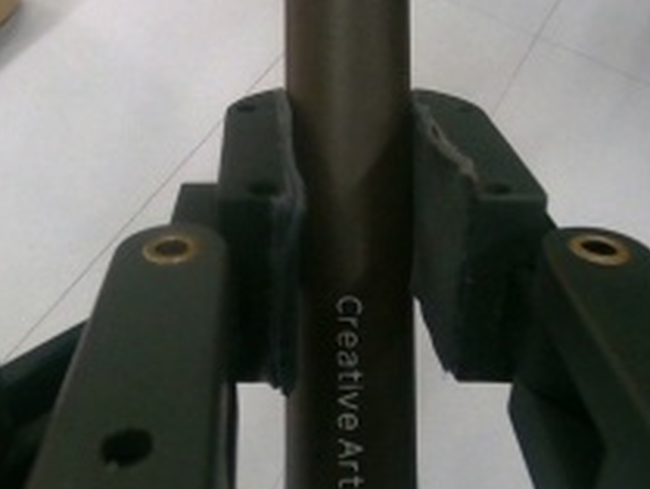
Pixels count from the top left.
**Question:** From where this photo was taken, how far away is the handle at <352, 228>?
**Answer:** Approx. 9.7 cm

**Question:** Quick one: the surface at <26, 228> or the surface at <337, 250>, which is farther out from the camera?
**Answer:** The surface at <26, 228>

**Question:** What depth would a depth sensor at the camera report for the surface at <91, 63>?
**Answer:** Approx. 28.0 cm

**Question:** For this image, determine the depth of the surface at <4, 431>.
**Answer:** Approx. 6.5 cm

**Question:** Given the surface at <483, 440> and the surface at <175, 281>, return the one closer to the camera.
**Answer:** The surface at <175, 281>

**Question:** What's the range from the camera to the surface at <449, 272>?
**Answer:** Approx. 8.9 cm

